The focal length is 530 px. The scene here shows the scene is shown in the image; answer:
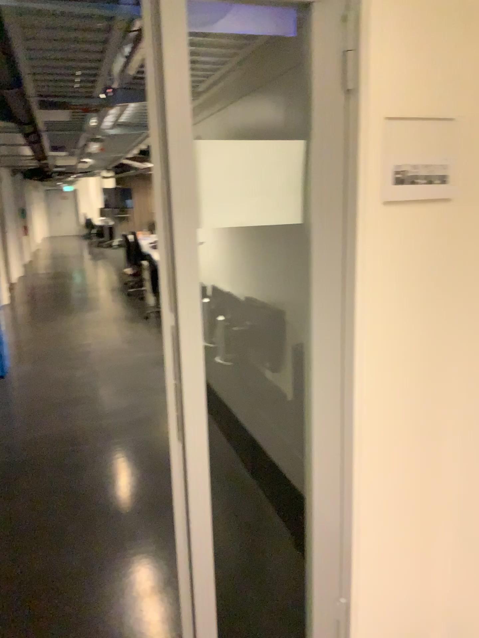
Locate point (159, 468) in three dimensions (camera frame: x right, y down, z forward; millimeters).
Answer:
(-451, 897, 3057)

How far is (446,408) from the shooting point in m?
1.55

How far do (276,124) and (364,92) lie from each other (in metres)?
1.59

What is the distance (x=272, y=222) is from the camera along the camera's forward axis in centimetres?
140

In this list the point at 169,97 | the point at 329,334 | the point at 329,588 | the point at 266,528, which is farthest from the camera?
the point at 266,528

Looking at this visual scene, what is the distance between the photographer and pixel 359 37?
130cm

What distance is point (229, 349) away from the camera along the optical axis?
9.86 feet

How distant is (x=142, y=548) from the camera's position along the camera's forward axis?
2367mm

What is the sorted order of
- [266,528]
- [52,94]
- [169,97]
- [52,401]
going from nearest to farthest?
1. [169,97]
2. [266,528]
3. [52,94]
4. [52,401]

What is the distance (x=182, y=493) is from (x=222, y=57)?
202 cm

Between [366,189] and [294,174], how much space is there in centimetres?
20

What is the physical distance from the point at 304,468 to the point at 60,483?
6.13ft

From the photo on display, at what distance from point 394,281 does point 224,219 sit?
1.68 feet

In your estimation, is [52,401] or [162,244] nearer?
[162,244]

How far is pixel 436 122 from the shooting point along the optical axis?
1388 millimetres

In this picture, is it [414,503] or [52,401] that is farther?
[52,401]

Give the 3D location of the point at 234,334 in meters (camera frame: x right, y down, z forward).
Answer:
(-0.02, 0.12, 2.99)

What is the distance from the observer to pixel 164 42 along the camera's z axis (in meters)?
1.23

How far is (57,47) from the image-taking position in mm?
2102

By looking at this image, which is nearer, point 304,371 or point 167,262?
point 167,262

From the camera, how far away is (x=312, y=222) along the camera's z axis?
4.70 ft

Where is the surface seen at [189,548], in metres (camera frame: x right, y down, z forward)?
(-0.14, 0.66, 1.49)

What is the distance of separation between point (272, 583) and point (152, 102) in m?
1.85
